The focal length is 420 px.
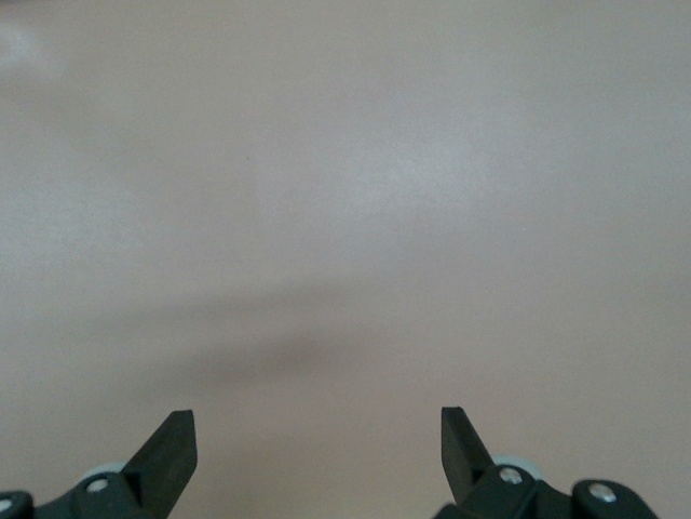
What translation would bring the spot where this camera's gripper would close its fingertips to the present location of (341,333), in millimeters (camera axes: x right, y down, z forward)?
(1, 50, 470)

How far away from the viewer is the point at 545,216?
61.7 centimetres

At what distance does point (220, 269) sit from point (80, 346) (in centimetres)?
25.0

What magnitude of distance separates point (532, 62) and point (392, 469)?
0.647m

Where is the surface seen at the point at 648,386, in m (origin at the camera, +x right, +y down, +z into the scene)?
(0.463, 0.193, 0.638)

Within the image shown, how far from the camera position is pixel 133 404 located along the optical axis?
2.110 feet

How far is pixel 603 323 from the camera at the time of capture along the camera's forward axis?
630 millimetres

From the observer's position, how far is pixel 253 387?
25.26 inches

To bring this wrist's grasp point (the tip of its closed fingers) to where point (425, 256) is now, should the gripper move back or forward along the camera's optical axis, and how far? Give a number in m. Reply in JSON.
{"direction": "forward", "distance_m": 0.460}

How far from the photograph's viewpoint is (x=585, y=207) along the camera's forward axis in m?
0.615

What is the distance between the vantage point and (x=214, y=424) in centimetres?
64.6

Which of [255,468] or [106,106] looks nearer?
[106,106]

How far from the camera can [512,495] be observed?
98 millimetres

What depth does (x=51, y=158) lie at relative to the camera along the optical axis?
61.3cm

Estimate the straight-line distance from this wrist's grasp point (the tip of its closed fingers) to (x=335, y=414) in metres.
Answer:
0.513

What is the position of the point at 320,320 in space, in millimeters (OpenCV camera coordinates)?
(-42, 90, 632)

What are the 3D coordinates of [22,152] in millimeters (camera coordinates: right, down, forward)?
(-483, -160, 613)

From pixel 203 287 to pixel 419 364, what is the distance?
34.8 centimetres

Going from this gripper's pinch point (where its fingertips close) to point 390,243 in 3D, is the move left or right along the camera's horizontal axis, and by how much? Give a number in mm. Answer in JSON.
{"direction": "right", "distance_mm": 74}

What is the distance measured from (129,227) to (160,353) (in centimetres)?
19.6

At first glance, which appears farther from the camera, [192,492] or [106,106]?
[192,492]

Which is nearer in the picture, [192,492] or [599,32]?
[599,32]

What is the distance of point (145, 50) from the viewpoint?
23.61 inches

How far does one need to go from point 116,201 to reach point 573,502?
67.2 centimetres

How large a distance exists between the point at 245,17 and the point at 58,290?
492mm
